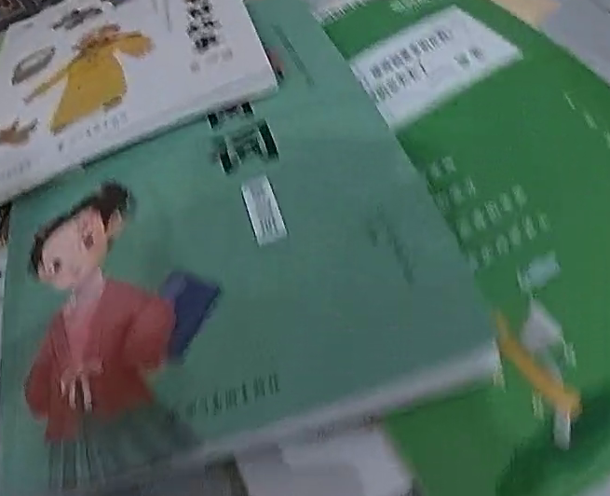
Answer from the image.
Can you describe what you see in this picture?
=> I see overlapping illustrated books with Chinese-style writing on their covers, including a teal one showing a figure in a red top and a bright green one, all slightly blurred.
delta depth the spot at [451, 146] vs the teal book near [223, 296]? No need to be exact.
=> 32 mm.
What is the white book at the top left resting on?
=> It is resting partly on top of a teal book.
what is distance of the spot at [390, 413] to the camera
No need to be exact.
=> 156 mm.
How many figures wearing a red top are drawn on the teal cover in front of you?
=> There is one figure in a red top on the teal cover.
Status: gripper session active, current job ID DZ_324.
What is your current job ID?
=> My current job ID is DZ_324.
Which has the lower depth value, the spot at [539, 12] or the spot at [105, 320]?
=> The spot at [105, 320].
